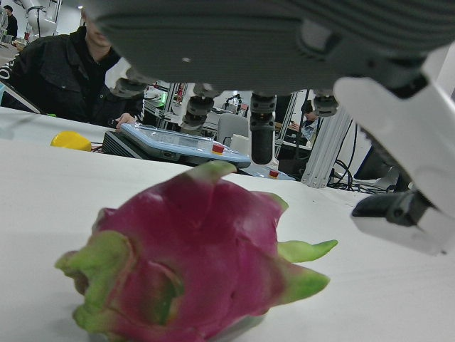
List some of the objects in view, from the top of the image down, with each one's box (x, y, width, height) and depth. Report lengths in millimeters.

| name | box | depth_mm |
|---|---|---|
| yellow plastic object | [50, 131, 42, 20] | 676 |
| pink dragon fruit | [55, 162, 282, 180] | 156 |

